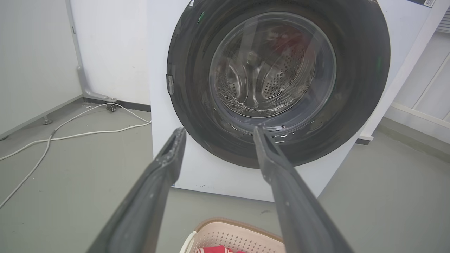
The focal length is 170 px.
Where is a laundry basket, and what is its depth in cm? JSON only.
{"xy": [232, 235], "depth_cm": 46.1}
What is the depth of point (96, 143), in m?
0.85
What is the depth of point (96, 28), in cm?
90.0
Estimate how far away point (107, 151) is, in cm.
81.7
